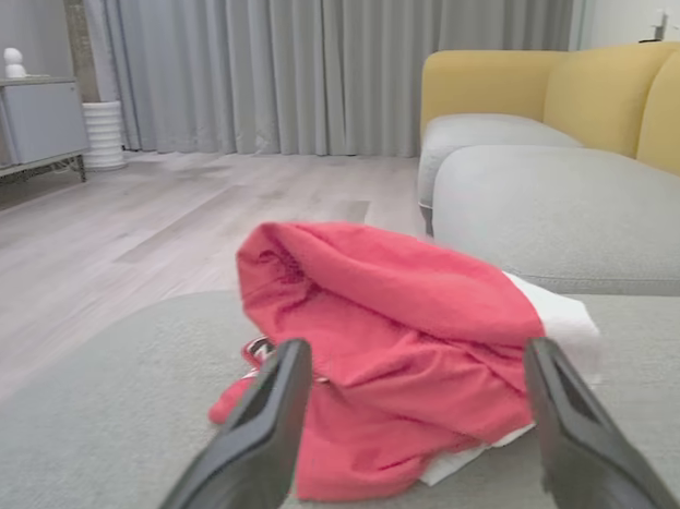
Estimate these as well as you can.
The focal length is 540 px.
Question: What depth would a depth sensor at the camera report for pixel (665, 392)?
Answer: 0.29 metres.

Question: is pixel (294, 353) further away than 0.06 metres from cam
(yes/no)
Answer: Yes.

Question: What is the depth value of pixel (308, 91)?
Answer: 3.73 metres.

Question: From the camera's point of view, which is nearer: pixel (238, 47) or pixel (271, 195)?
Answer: Pixel (271, 195).

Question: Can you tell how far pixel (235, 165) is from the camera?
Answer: 3.43 metres.

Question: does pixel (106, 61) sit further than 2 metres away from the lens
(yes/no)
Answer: Yes.

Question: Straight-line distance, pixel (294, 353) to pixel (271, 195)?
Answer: 2.53 metres.

